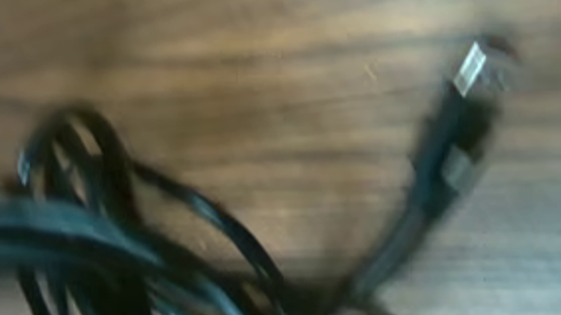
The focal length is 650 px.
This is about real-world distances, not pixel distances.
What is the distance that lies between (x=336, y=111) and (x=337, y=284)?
0.186ft

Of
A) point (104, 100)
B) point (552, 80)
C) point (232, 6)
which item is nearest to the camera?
point (552, 80)

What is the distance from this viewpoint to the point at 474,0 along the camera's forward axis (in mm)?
161

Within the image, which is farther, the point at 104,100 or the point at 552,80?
the point at 104,100

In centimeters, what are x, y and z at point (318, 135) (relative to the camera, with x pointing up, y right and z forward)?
(0.6, 1.2, 19.2)

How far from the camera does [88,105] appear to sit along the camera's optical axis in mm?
227

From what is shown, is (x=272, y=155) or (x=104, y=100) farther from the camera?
(x=104, y=100)

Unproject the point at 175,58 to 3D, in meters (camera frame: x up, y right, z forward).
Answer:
(0.031, -0.032, 0.206)

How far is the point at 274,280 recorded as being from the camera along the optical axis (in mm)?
215

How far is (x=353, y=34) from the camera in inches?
7.01

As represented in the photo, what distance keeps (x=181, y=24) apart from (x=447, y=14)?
0.08 metres

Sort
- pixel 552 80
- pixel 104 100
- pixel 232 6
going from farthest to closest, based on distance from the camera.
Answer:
1. pixel 104 100
2. pixel 232 6
3. pixel 552 80

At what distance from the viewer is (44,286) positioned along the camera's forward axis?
257mm

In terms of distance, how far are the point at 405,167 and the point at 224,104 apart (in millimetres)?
60

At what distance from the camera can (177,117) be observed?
0.21 metres

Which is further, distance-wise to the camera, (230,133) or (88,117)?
(88,117)

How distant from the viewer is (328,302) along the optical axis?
208mm

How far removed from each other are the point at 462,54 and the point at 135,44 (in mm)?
104

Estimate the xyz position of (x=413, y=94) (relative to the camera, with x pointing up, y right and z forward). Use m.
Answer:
(0.017, 0.037, 0.175)

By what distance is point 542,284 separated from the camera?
6.89 inches

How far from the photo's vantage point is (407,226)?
0.19 metres

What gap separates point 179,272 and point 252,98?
67 mm
